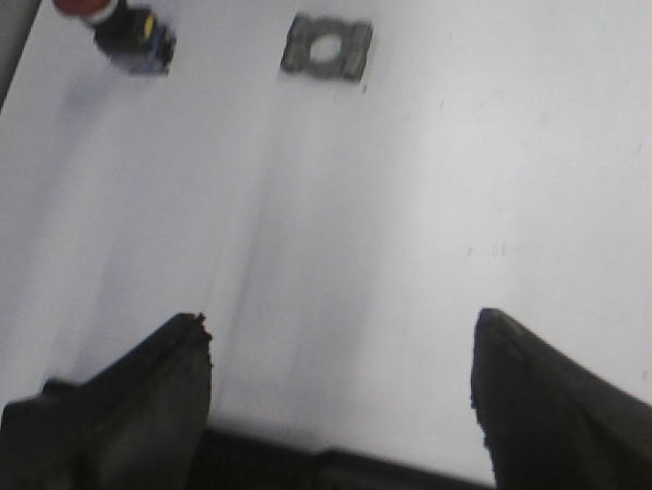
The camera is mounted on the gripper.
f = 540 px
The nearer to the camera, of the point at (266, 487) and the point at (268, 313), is the point at (266, 487).
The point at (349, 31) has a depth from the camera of 325 millimetres.
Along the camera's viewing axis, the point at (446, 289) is 281 millimetres out.
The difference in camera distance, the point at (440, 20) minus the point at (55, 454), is 255 millimetres.
